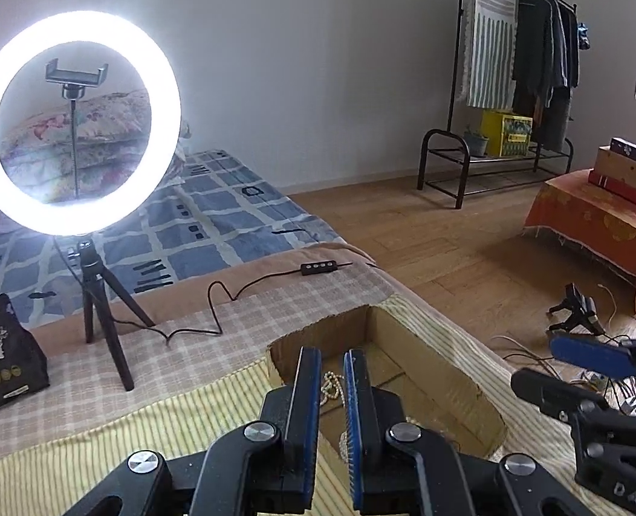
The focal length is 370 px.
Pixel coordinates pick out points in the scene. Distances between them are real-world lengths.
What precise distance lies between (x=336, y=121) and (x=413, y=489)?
1982 mm

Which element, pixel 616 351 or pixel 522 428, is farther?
pixel 522 428

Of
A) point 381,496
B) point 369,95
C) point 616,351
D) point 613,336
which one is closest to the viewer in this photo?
point 381,496

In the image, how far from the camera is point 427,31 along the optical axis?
1.85 meters

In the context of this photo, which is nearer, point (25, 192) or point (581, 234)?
point (25, 192)

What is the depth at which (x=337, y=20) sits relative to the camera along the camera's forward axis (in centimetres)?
160.1

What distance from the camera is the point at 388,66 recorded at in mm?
1862

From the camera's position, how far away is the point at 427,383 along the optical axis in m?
0.44

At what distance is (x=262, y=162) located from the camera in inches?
70.75

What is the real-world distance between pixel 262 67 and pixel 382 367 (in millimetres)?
1532

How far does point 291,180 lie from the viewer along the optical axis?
192.7 centimetres

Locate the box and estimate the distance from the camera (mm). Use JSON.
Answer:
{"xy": [424, 360], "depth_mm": 439}

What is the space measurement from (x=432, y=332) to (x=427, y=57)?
6.542 ft

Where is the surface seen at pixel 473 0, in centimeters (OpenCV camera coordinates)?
(78.0, -133.0, 145.0)

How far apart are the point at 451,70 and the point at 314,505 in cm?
244.4

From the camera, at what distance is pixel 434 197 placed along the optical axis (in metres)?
1.99

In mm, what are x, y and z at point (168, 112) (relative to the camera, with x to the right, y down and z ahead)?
(-163, -159, 363)

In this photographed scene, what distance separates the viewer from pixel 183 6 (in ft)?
4.06
